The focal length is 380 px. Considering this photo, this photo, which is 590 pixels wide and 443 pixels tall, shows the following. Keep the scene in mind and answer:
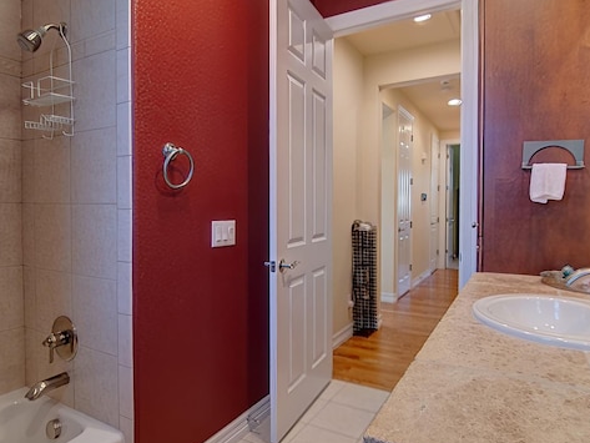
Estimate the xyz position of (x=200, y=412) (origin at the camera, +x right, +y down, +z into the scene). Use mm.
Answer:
(-425, 854, 1666)

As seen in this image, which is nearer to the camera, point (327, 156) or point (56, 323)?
point (56, 323)

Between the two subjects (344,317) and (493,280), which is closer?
(493,280)

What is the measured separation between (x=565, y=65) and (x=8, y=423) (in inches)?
116

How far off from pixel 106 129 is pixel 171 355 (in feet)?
3.00

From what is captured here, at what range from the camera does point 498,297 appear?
1.30 meters

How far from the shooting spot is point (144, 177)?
4.53 ft

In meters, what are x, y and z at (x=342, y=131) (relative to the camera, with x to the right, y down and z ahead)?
(0.42, -0.79, 3.33)

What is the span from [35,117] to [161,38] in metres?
0.75

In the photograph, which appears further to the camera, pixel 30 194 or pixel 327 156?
pixel 327 156

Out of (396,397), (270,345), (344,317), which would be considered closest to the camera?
(396,397)

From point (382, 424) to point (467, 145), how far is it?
1.80 m

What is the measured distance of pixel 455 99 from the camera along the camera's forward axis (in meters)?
5.11

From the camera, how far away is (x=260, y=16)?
6.76 feet

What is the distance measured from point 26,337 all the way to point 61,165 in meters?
0.85

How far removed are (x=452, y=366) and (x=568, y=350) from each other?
1.01 feet

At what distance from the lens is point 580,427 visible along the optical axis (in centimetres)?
56

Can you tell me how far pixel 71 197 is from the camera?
1527mm

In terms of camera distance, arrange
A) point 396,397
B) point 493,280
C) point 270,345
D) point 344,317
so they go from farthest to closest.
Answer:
point 344,317
point 270,345
point 493,280
point 396,397

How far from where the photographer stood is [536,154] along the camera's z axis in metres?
1.82

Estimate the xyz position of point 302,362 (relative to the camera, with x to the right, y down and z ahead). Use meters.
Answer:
(0.04, 0.80, 2.11)

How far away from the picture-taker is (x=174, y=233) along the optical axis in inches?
59.7

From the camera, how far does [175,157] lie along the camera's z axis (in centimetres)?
151
